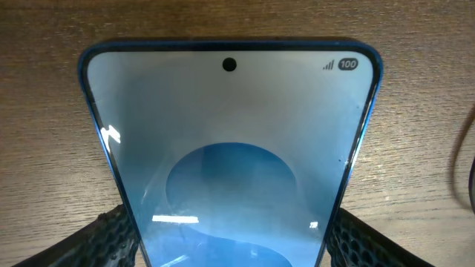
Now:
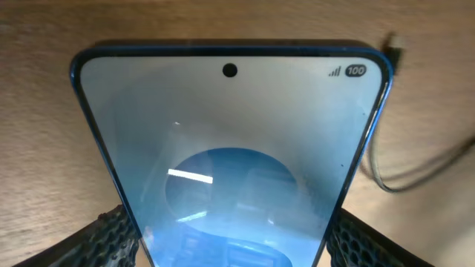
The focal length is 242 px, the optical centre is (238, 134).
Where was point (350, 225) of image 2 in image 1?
on the gripper
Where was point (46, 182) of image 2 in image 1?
hidden
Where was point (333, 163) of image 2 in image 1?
moved
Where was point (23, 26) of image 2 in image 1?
[122, 23]
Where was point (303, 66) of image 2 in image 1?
moved
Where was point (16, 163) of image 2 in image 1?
[100, 154]
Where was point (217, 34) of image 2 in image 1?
[310, 32]
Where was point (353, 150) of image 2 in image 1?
moved
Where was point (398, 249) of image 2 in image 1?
on the gripper
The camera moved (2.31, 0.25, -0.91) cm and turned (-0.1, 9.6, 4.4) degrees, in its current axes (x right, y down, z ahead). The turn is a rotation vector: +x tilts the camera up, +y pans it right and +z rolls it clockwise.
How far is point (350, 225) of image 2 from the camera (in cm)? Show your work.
In image 1: it moves with the camera, so can't triangulate
Depth by eye ≈ 8.1 cm
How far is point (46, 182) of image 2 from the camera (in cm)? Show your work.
In image 1: hidden, so can't triangulate
Depth by eye ≈ 14.6 cm
